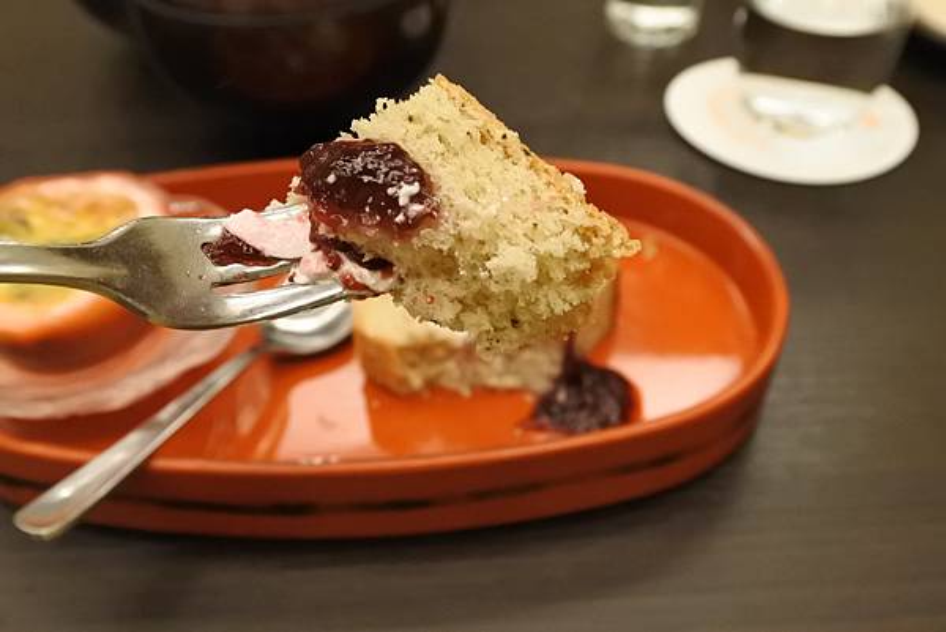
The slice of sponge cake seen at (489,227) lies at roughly 0.242 m from the camera.
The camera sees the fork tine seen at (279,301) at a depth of 0.243 m.
